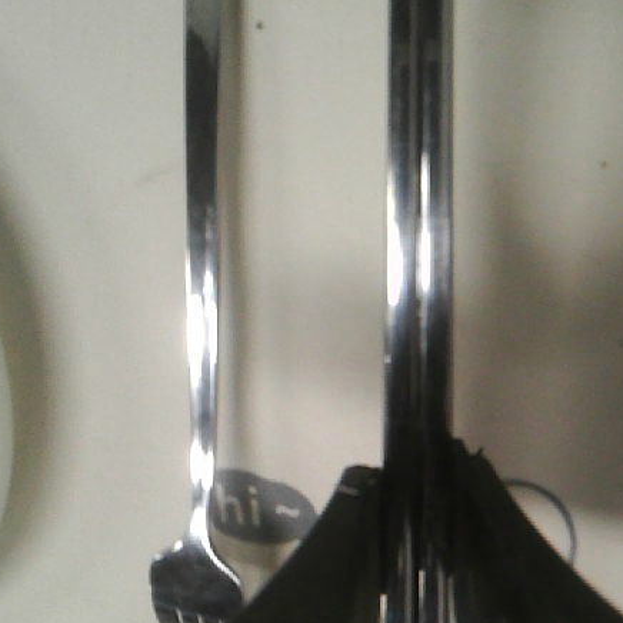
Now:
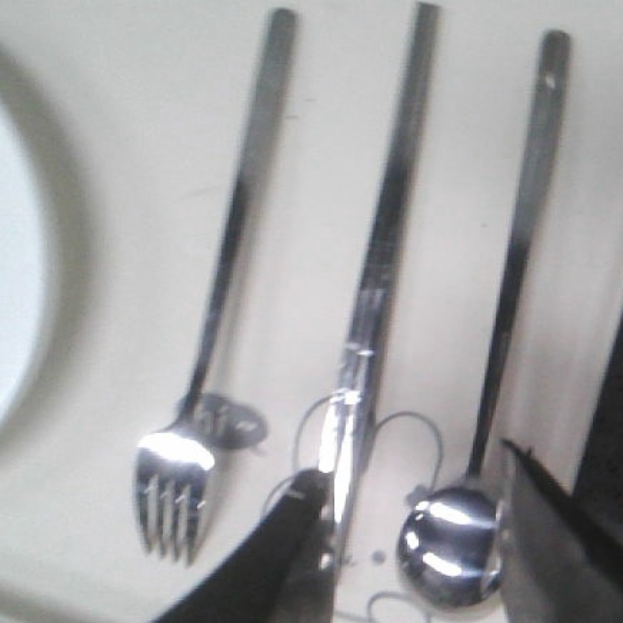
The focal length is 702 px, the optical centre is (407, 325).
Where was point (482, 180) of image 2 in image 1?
[585, 93]
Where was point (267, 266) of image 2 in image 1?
[264, 288]
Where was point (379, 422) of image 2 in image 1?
hidden
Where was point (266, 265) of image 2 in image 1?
[262, 286]
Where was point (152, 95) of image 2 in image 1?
[35, 48]
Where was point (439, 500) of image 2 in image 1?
hidden
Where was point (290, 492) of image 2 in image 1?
on the gripper
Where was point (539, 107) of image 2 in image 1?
out of view
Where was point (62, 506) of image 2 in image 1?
[92, 613]
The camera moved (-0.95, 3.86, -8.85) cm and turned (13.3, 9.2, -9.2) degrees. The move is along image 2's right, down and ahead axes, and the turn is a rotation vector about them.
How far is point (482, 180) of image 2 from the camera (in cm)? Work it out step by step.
Match in image 1: (585, 93)
Lens distortion: small
With the camera's turn undone = (585, 93) rotated by (-13.3, -9.2, 9.2) degrees = (483, 287)
Parallax in y = 287 - 180 = 107 px
Pixels from centre = 287 - 325 = -38 px
Depth = (focal length × move down - pixels from centre × move ahead) / parallax = (702 × 3.86 - (-38) × (-8.85)) / 107 = (2709.72 - 336.3) / 107 = 2373.42 / 107 = 22.2 cm
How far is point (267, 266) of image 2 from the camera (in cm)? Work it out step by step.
Match in image 1: (264, 288)
Lens distortion: small
With the camera's turn undone = (264, 288) rotated by (-13.3, -9.2, 9.2) degrees = (134, 421)
Parallax in y = 421 - 266 = 155 px
Pixels from centre = 421 - 325 = 96 px
Depth = (focal length × move down - pixels from centre × move ahead) / parallax = (702 × 3.86 - 96 × (-8.85)) / 155 = (2709.72 - (-849.6)) / 155 = 3559.32 / 155 = 23.0 cm
